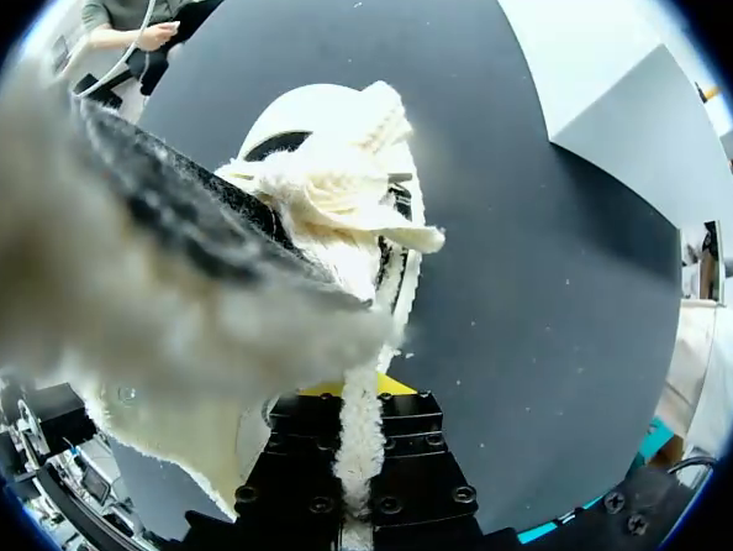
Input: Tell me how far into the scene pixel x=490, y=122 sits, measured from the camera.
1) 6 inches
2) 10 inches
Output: 1) 6 inches
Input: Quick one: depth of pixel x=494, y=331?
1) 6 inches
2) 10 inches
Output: 1) 6 inches
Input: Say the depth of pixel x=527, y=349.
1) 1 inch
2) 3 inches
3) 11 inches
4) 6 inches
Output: 4) 6 inches
